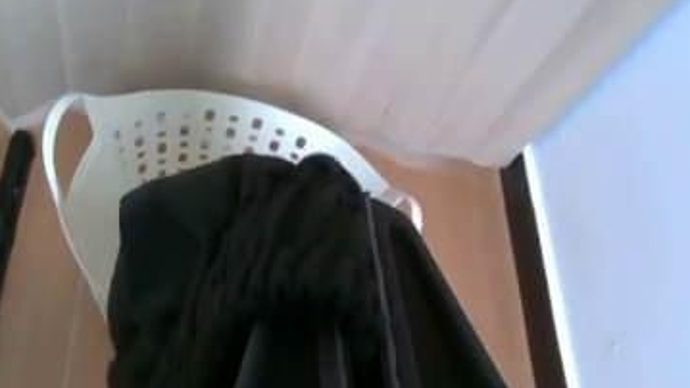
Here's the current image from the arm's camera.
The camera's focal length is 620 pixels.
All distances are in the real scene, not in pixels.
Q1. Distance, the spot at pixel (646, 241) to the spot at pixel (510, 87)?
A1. approx 35.8 centimetres

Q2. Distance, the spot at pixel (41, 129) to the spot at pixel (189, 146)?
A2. approx 36.6 centimetres

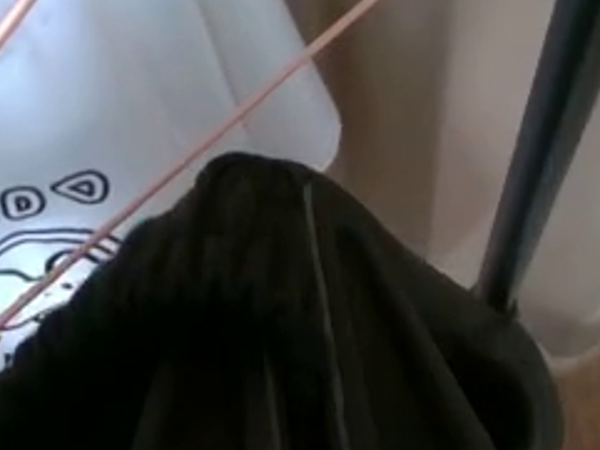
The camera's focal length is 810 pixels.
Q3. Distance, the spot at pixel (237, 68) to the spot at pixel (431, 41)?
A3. approx 18.2 centimetres

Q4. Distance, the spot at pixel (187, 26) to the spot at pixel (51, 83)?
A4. approx 8.8 centimetres

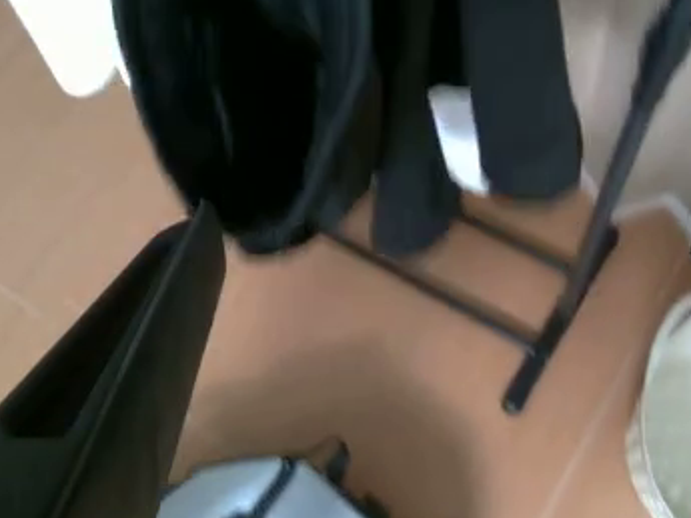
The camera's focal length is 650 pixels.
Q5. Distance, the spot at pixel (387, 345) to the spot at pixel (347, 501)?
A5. approx 37.0 centimetres

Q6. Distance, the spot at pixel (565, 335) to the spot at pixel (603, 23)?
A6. approx 56.6 centimetres

